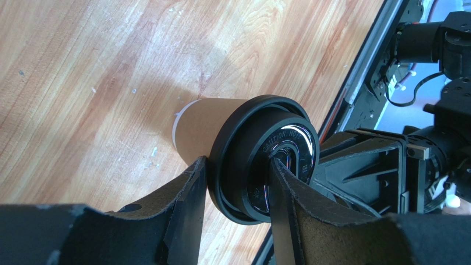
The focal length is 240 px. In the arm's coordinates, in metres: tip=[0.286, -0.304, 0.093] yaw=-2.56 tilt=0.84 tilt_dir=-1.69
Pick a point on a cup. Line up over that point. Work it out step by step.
Cup: pixel (204, 124)
Where the gripper would land: (237, 165)
Offset right in the picture ≈ -0.009 m
Offset up in the picture ≈ 0.021 m
Picture right, in the arm's axes = (cos(yaw), sin(yaw)) = (cos(-2.56), sin(-2.56)) = (-0.836, -0.549)
Picture up, in the arm's axes = (-sin(yaw), cos(yaw)) = (0.549, -0.836)
Move = offset right × picture right + offset up × picture up = -0.009 × (-0.836, -0.549) + 0.021 × (0.549, -0.836) = (0.019, -0.013) m
Goal = tip + move = (0.286, -0.304) + (0.019, -0.013) = (0.305, -0.317) m
Length of the move = √(0.019² + (-0.013)²) = 0.023 m
Lined up to begin with (within 0.02 m)? 0.023 ≥ 0.02, so no
